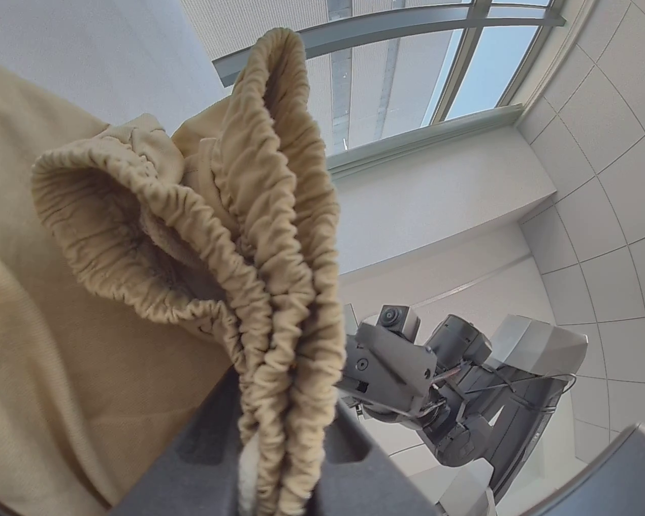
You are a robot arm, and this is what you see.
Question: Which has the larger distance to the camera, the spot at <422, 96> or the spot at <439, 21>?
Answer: The spot at <422, 96>

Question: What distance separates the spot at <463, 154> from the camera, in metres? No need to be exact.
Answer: Approximately 2.1 m

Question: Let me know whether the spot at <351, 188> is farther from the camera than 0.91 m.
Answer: Yes

